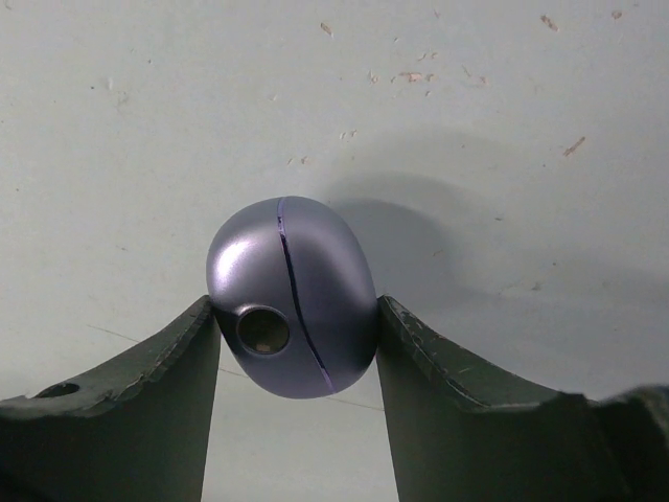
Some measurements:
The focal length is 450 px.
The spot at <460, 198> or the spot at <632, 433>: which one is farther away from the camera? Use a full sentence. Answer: Comparing the spot at <460, 198> with the spot at <632, 433>, the object at greater depth is the spot at <460, 198>.
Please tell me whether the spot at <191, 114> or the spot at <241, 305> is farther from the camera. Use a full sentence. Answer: Between the spot at <241, 305> and the spot at <191, 114>, the one that lies farther from the camera is the spot at <191, 114>.
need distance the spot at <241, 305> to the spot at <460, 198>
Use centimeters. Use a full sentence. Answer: The direct distance between the spot at <241, 305> and the spot at <460, 198> works out to 8 centimeters.
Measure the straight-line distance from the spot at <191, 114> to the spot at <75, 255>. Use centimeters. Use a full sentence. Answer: The 3D distance between the spot at <191, 114> and the spot at <75, 255> comes to 8 centimeters.
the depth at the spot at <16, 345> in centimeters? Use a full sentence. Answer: The picture puts the spot at <16, 345> at a depth of 19 centimeters.
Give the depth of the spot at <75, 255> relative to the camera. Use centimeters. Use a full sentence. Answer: The distance between the lens and the spot at <75, 255> is 17 centimeters.
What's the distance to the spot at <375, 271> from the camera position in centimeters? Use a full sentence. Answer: The spot at <375, 271> lies at roughly 16 centimeters from the camera.
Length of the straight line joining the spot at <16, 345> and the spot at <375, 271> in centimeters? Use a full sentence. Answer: The spot at <16, 345> and the spot at <375, 271> sit about 16 centimeters from each other.
